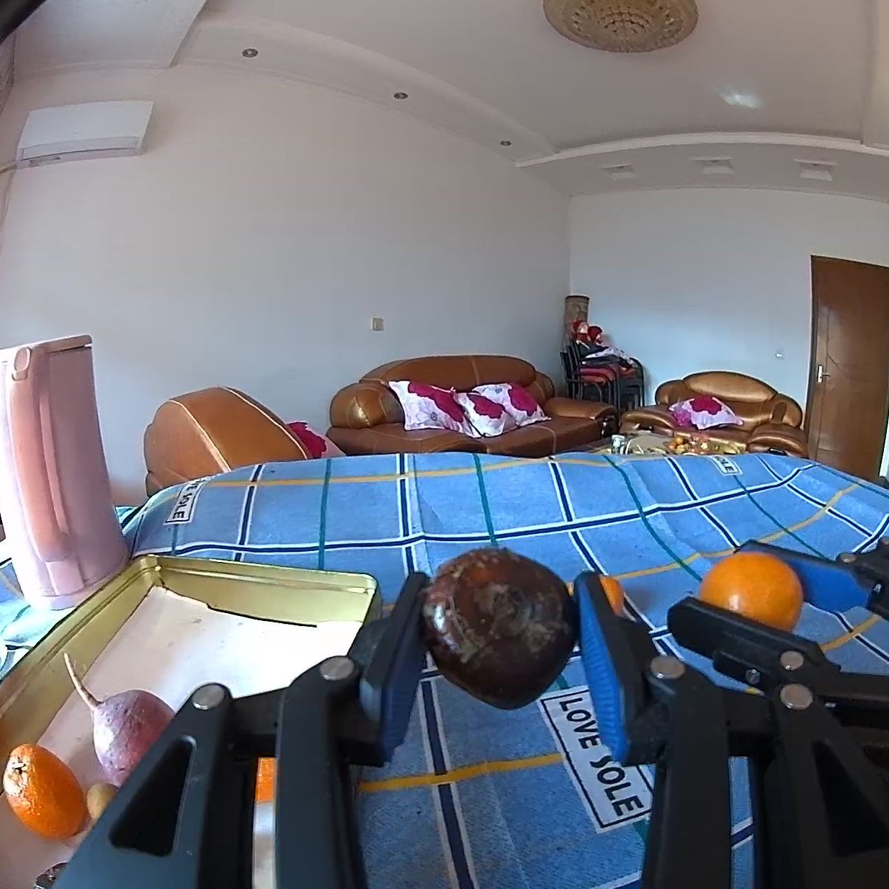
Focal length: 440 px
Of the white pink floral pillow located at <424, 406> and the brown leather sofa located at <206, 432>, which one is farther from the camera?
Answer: white pink floral pillow
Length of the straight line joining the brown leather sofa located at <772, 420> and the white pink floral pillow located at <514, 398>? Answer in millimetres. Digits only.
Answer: 2184
